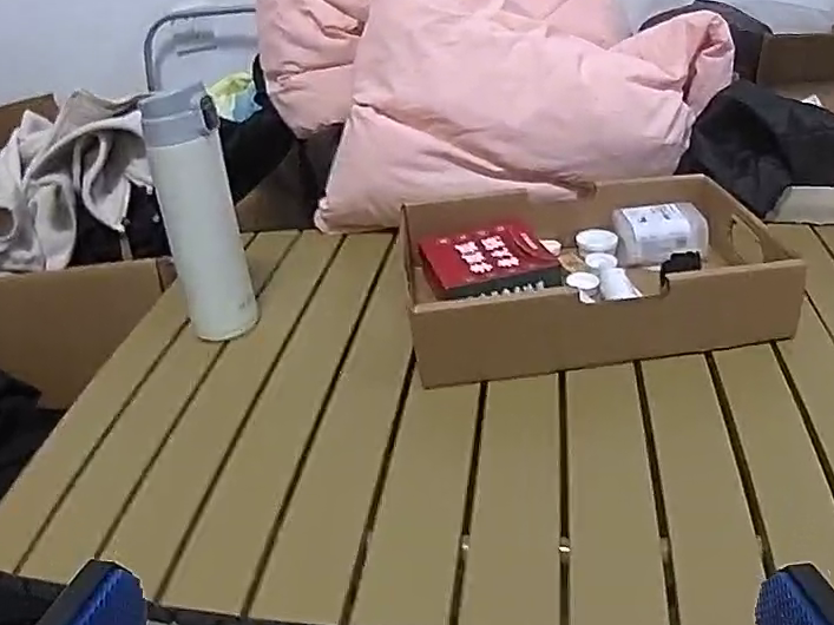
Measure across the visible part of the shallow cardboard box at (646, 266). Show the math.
Physical size ≈ 33.2 cm
Edges: (410, 298), (783, 249)
Size in pixels = √((783 - 410)² + (298 - 249)²) = 376 px
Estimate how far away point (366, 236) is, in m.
0.79
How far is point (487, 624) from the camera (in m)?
0.36
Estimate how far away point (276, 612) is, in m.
0.38
